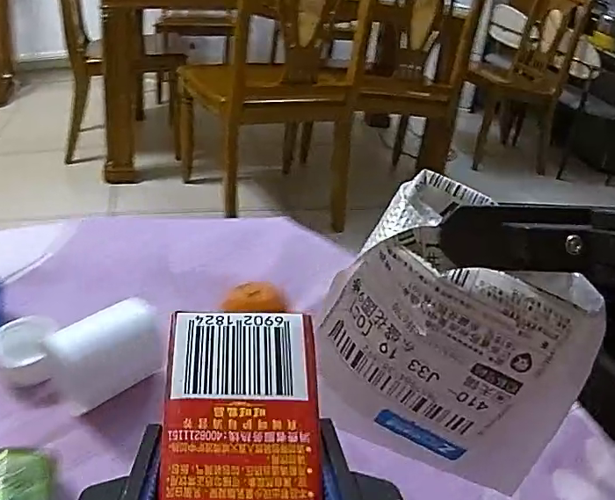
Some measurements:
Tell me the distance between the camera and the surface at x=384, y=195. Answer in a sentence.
That's 7.2 feet.
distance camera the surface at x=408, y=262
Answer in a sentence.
Its depth is about 0.5 feet.
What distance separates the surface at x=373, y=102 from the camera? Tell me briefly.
Depth: 5.7 feet.
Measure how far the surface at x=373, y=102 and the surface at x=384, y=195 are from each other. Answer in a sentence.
It's about 1.7 feet.
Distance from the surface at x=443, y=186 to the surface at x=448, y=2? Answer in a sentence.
I'd say 5.8 feet.
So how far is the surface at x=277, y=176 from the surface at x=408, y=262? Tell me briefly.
About 6.8 feet.
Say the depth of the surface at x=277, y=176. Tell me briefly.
Maybe 7.2 feet.
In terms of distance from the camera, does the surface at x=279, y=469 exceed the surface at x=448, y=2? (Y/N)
N
